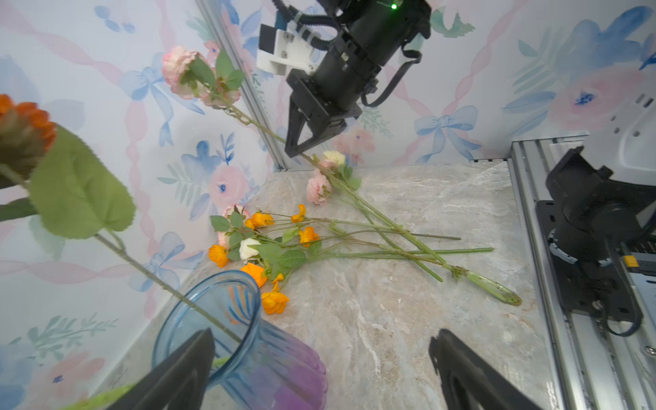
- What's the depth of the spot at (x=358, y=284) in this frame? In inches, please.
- Its depth is about 17.0 in.
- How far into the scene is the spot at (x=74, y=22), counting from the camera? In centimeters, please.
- The depth is 43.1 cm.
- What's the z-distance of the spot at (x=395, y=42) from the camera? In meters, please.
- Its depth is about 0.213 m.
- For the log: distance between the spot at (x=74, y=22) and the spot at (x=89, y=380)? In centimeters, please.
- About 65.1 cm.
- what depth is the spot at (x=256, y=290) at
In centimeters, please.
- It's about 21.3 cm away.
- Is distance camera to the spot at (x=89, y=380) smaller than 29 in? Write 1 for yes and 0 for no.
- 1
